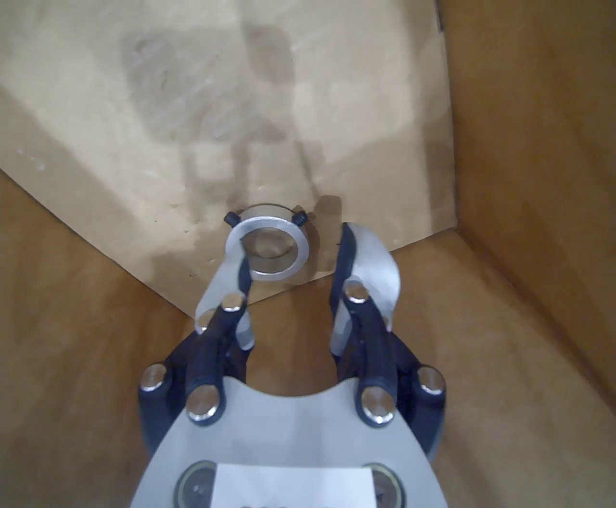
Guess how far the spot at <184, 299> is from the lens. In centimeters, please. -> Its depth is about 18.1 cm.
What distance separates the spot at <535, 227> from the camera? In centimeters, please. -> Close to 8.4 cm.
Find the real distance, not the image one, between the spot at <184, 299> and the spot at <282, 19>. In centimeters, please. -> Approximately 18.4 cm.
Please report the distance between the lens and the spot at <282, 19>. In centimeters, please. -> About 8.2 cm from the camera.
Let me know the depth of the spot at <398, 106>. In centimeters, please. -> It's 10.4 cm away.
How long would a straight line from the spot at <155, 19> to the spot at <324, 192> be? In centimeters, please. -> I'd say 10.1 cm.
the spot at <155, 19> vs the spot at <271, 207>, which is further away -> I'd go with the spot at <271, 207>.
